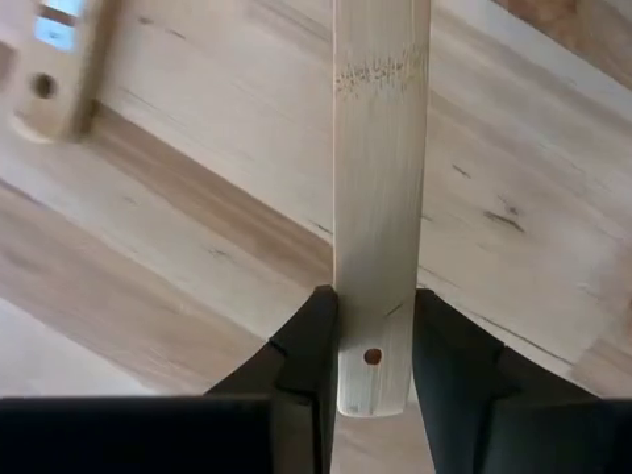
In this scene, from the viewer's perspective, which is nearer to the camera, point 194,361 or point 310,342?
point 310,342

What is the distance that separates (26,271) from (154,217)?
0.059 m

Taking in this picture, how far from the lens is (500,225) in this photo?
13.4cm

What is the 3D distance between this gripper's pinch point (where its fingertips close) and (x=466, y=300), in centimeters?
4.7

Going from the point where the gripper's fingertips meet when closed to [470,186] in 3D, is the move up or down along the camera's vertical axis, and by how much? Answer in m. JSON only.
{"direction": "up", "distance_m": 0.036}

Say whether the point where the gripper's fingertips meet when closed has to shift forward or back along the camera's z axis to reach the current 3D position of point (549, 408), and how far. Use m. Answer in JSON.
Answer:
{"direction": "back", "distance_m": 0.059}

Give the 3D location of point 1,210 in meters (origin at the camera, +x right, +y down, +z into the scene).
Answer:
(-0.117, -0.010, 0.165)

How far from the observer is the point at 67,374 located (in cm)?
17.6

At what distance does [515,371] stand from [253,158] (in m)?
0.106

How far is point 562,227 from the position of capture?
0.428ft

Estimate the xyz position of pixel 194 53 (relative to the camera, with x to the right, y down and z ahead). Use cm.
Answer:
(-3.9, -5.9, 14.0)

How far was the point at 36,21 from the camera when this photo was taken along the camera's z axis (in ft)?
0.468

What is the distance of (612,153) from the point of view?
0.405ft

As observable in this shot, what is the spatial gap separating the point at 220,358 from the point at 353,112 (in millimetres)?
110

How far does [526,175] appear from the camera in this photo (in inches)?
5.09

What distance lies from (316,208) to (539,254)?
0.074 metres

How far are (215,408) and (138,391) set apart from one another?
15.7 centimetres

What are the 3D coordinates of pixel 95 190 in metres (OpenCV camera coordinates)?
(-0.078, -0.017, 0.156)

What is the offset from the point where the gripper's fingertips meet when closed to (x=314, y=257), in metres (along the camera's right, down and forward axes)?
(-0.017, -0.013, 0.039)

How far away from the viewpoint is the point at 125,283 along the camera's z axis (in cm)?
16.2

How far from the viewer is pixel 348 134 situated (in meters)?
0.092

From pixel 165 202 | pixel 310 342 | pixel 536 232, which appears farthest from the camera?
pixel 165 202

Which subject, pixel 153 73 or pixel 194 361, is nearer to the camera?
pixel 153 73

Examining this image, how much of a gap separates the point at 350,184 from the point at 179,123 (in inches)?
3.08

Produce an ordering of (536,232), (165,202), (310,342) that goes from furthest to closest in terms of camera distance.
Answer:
(165,202) → (536,232) → (310,342)

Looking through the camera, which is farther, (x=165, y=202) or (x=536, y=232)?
(x=165, y=202)

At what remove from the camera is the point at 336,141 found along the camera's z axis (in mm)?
94
